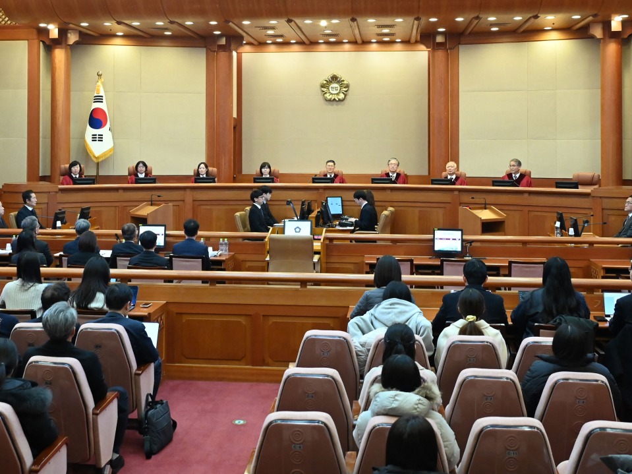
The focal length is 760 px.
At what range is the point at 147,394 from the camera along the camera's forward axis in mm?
4557

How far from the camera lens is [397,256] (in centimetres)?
828

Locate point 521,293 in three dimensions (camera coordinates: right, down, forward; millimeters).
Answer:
(1422, 392, 5260)

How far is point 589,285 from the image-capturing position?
5.49 metres

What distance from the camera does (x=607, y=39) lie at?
12270 mm

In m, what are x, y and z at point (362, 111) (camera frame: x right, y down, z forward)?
(0.94, -2.55, 15.59)

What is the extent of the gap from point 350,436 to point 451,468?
0.73 metres

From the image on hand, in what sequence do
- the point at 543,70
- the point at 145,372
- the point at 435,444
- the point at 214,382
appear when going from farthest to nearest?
the point at 543,70
the point at 214,382
the point at 145,372
the point at 435,444

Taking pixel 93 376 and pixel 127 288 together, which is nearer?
pixel 93 376

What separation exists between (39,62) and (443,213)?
7614 millimetres

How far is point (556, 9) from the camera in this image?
1147 centimetres

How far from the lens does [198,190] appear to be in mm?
12011

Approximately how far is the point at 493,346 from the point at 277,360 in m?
2.26

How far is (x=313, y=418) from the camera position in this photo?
273 centimetres

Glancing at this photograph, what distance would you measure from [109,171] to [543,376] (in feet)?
40.6

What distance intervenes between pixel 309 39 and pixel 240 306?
10132 millimetres

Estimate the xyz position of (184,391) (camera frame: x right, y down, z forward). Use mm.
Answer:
(-951, 1119, 5568)

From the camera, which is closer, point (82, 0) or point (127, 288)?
point (127, 288)

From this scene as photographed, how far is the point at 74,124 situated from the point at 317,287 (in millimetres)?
10134

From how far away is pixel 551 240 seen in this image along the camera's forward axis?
7876mm

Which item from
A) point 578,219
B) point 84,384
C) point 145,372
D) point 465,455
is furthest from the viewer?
point 578,219

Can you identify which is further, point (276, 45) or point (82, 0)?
point (276, 45)

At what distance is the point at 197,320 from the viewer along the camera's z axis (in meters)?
5.83
